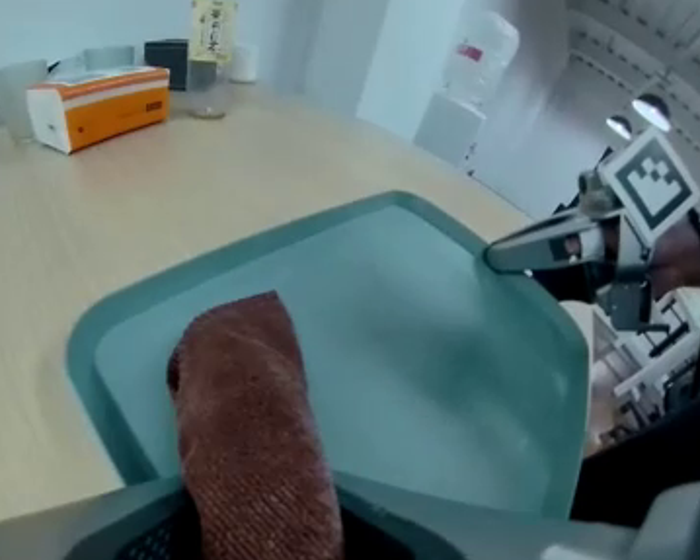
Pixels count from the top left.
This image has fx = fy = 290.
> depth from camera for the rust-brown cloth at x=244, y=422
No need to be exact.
approx. 0.08 m
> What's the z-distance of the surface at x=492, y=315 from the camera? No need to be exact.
approx. 0.25 m
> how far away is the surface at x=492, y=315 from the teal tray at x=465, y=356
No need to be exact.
approx. 0.07 m
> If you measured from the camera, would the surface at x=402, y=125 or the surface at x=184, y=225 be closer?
the surface at x=184, y=225
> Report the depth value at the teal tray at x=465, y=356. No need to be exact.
approx. 0.20 m
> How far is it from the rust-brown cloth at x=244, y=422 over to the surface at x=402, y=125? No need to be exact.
approx. 1.55 m
